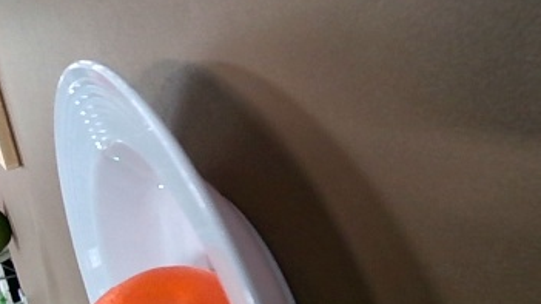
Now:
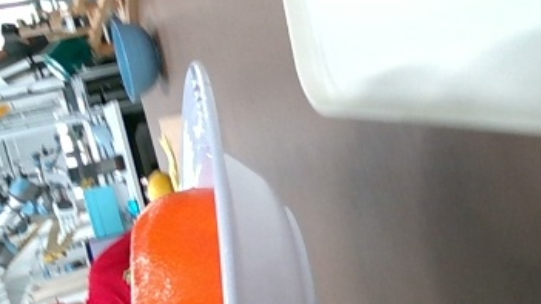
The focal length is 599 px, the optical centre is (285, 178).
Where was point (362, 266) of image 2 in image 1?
hidden
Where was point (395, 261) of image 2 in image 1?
hidden
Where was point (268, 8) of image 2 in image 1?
out of view
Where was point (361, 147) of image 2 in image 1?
out of view
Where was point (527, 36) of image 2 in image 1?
out of view
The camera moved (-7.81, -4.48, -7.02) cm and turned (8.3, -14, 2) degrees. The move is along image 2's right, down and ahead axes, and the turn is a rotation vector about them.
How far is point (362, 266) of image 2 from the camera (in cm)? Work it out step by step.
Same point in image 1: hidden, so can't triangulate
Estimated depth ~ 42.5 cm
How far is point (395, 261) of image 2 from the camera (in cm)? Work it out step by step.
Same point in image 1: hidden, so can't triangulate
Estimated depth ~ 37.6 cm
